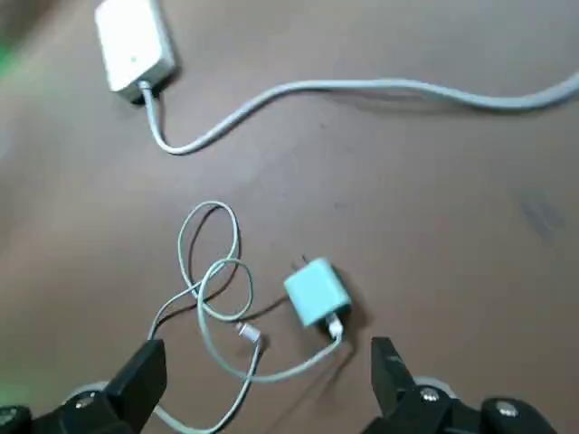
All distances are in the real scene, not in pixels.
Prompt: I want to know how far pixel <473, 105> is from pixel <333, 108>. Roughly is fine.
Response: 13 cm

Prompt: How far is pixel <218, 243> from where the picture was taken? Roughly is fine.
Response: 37 cm

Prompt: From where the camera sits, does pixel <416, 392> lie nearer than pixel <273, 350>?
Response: yes

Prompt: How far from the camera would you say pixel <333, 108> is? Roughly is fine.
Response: 35 cm

